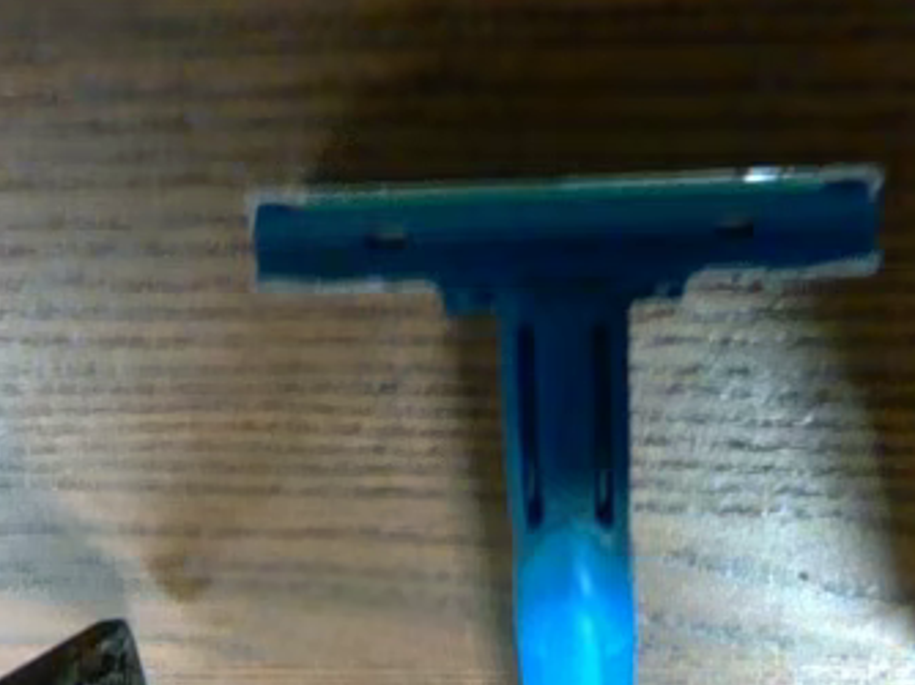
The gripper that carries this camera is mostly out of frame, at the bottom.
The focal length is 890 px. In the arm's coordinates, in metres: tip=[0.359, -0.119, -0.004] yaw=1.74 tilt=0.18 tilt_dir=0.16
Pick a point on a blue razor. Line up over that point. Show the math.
Blue razor: at (543, 253)
Where the gripper would land: (524, 671)
Offset right in the image: about 0.001 m
Offset up in the image: about 0.054 m
Image right, in the arm's axes = (cos(yaw), sin(yaw)) = (cos(1.74), sin(1.74)) = (-0.168, 0.986)
Image up, in the arm's axes = (-sin(yaw), cos(yaw)) = (-0.986, -0.168)
Move = offset right * image right + offset up * image up = 0.001 * (-0.168, 0.986) + 0.054 * (-0.986, -0.168) = (-0.053, -0.008) m
Goal = tip + move = (0.359, -0.119) + (-0.053, -0.008) = (0.306, -0.127) m
Length of the move = sqrt((-0.053)^2 + (-0.008)^2) = 0.054 m
Already lined up (within 0.02 m)? 0.054 >= 0.02, so no
